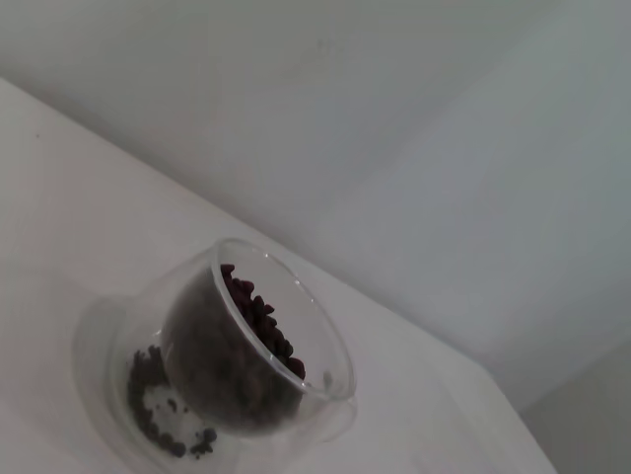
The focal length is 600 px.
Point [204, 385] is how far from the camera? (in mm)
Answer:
Roughly 235 millimeters from the viewpoint.
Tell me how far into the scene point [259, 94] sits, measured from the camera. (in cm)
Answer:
About 47.4 centimeters from the camera.
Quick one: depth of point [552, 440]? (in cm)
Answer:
108.5 centimeters or so.
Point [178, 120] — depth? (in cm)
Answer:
That's 46.1 centimeters.
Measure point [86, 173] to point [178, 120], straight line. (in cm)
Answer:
Straight line: 10.6 centimeters.
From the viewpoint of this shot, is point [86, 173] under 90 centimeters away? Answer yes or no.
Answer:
Yes.
